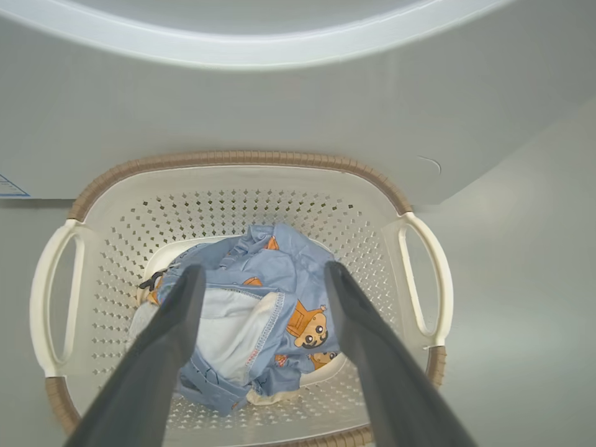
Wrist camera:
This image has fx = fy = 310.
**depth of the basket at (235, 158)
Use centimetres. No need to be exact. Format: JSON**
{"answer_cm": 25}

**does pixel (100, 192) sit further than 40 cm away from the lens
Format: JSON**
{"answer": false}

**Depth estimate for pixel (5, 207), please. Use centimetres. No need to be exact. Format: JSON**
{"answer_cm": 31}

**Which is nearer in depth, pixel (595, 198) or pixel (256, 156)? Format: JSON**
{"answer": "pixel (256, 156)"}

**Is pixel (336, 171) less than 59 cm from the camera? Format: JSON**
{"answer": true}

**Between the basket at (235, 158) and pixel (100, 192), what's the distance? Use centimetres. No need to be exact. Format: JSON**
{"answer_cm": 11}

